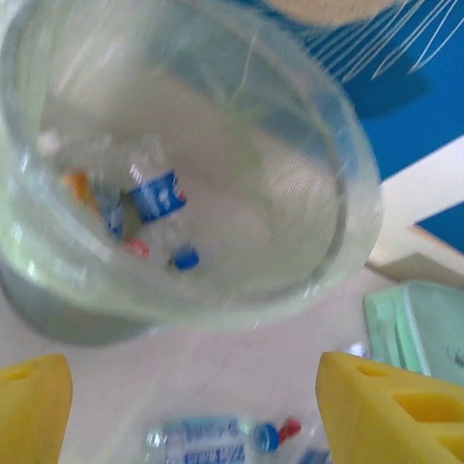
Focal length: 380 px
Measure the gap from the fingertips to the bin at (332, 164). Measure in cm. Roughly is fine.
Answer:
The gap is 27 centimetres.
